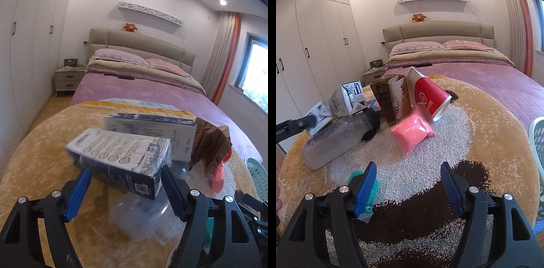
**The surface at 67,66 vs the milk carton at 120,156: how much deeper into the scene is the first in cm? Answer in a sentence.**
It's 157.7 cm farther away.

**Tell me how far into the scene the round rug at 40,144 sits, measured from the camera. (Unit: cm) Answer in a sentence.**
I'd estimate 17.7 cm.

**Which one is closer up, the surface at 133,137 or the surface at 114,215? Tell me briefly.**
Going with the surface at 114,215.

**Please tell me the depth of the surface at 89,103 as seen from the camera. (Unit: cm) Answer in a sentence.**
It's about 31.0 cm away.

